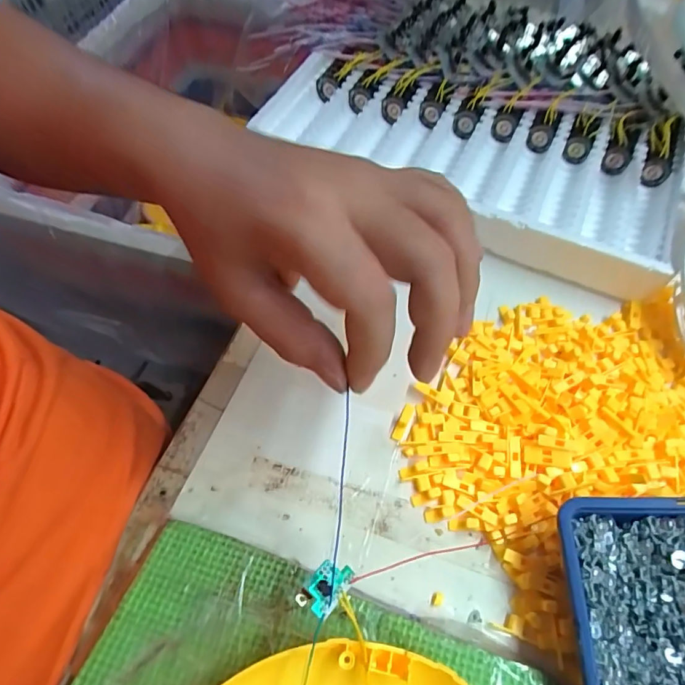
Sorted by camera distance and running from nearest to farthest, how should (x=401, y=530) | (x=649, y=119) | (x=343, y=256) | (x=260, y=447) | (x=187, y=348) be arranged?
1. (x=343, y=256)
2. (x=401, y=530)
3. (x=260, y=447)
4. (x=649, y=119)
5. (x=187, y=348)

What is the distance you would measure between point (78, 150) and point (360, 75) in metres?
0.273

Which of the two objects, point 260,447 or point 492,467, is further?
point 260,447

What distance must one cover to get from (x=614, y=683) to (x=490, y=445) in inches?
4.88

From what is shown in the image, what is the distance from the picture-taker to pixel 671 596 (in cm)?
20.1

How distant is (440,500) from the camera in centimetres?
25.8

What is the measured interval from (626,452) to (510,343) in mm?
99

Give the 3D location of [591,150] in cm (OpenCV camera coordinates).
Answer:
(20.9, -15.9, 37.2)

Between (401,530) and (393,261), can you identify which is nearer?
(393,261)

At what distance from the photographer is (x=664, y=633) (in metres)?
0.196

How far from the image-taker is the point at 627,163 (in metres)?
0.375

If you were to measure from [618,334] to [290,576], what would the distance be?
270 millimetres

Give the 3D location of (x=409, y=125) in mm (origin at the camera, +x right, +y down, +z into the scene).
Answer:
(62, -197, 417)

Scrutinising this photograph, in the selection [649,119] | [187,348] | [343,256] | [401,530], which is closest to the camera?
[343,256]

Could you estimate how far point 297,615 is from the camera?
0.226 metres

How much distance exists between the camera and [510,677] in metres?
0.205

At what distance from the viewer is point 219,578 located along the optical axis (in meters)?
0.235

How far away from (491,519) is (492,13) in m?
0.464

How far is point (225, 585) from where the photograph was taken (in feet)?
0.765

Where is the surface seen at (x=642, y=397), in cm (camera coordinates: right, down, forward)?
(19.2, 3.6, 27.5)

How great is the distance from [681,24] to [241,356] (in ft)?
1.546

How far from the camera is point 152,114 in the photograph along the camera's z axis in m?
0.231

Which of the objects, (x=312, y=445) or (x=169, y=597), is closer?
(x=169, y=597)
